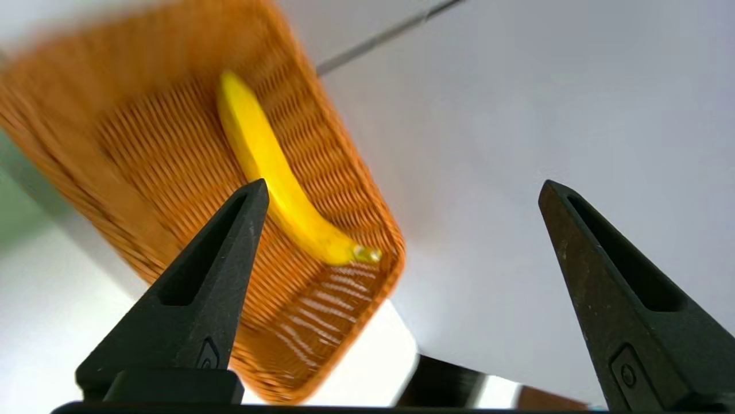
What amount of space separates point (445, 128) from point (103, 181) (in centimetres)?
24.0

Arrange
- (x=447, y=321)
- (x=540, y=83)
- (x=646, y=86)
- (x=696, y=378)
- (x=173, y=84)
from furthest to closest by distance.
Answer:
1. (x=447, y=321)
2. (x=173, y=84)
3. (x=540, y=83)
4. (x=646, y=86)
5. (x=696, y=378)

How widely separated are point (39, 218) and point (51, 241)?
0.68 inches

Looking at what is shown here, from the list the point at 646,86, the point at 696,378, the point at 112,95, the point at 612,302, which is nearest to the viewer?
the point at 696,378

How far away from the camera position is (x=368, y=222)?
1.262 feet

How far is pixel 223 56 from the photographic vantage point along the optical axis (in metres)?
0.327

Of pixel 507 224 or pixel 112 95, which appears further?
pixel 507 224

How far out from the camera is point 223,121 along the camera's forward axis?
0.333 meters

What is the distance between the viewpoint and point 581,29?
20.9 cm

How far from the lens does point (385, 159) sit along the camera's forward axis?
354 mm

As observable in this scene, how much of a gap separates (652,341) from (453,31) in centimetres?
23.1

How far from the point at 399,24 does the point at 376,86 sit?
0.182ft

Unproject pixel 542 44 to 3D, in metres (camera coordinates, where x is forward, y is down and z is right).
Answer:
(0.224, -0.100, 0.104)

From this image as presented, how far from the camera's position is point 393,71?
0.292 m

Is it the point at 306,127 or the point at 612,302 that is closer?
the point at 612,302

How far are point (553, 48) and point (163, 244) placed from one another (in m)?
0.293

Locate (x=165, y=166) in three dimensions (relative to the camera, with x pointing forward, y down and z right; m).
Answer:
(0.312, -0.036, -0.173)

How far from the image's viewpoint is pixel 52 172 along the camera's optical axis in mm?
199

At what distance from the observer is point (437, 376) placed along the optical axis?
0.573m

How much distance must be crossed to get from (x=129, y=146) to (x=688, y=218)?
0.405 meters

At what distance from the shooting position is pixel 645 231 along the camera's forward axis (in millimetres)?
259

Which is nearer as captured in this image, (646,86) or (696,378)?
(696,378)

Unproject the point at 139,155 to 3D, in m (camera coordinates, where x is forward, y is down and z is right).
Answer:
(0.299, -0.044, -0.187)
